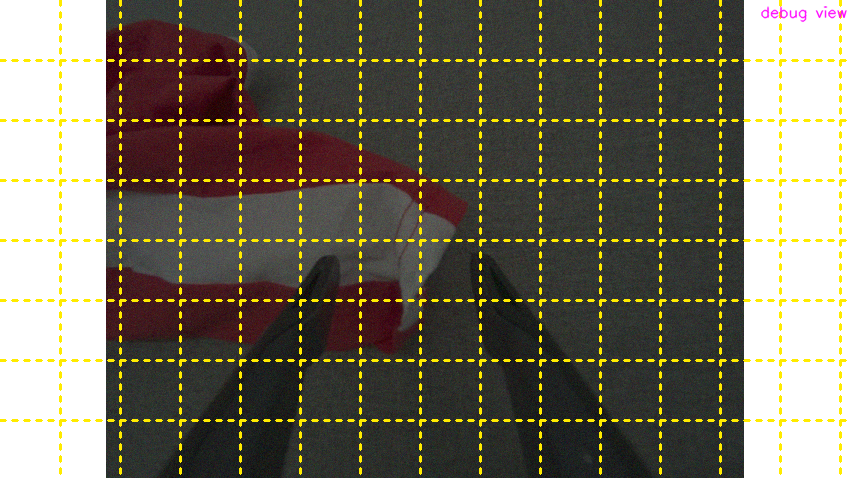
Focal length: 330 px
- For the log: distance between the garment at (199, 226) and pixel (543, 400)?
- About 0.134 meters.
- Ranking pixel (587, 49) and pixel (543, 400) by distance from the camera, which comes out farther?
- Farther: pixel (587, 49)
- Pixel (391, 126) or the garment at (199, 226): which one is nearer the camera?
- That would be the garment at (199, 226).
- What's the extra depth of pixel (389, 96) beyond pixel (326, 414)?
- Looks like 0.052 meters.
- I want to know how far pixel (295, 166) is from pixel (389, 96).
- The distance is about 0.088 meters.
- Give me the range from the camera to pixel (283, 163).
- Pixel (283, 163) sits about 0.122 meters away.
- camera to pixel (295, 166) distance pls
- It's roughly 0.121 meters from the lens.
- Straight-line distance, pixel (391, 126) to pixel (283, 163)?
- It comes to 0.072 meters.
